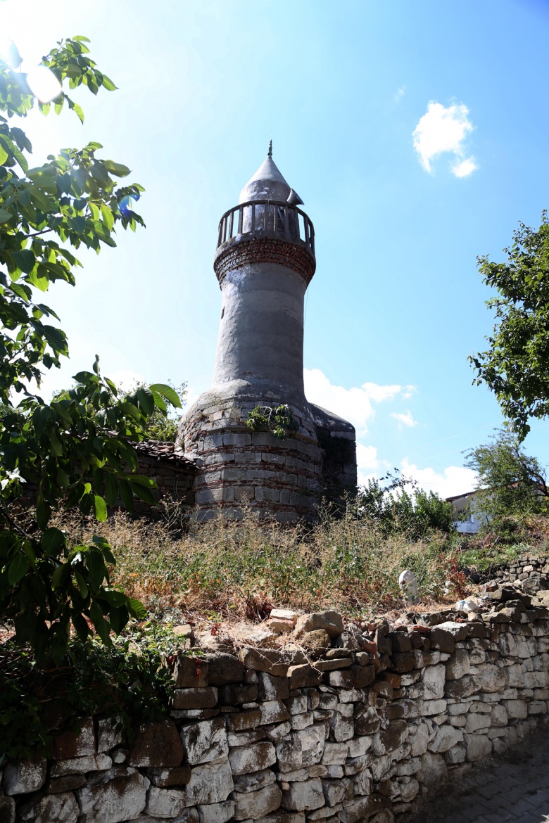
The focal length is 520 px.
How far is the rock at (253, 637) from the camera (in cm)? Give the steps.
Opposite edges: (232, 632), (280, 634)
Physical size ≈ 37.2 cm
Apparent size = √((280 − 232)² + (634 − 632)²) = 48 px
Depth = focal length × physical size ÷ apparent size = 520 × 37.2 ÷ 48 = 403.0 cm
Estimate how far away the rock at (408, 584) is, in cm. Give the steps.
Opposite edges: (404, 569), (413, 602)
Physical size ≈ 40.2 cm
Apparent size = √((413 − 404)² + (602 − 569)²) = 34 px
Depth = focal length × physical size ÷ apparent size = 520 × 40.2 ÷ 34 = 614.8 cm
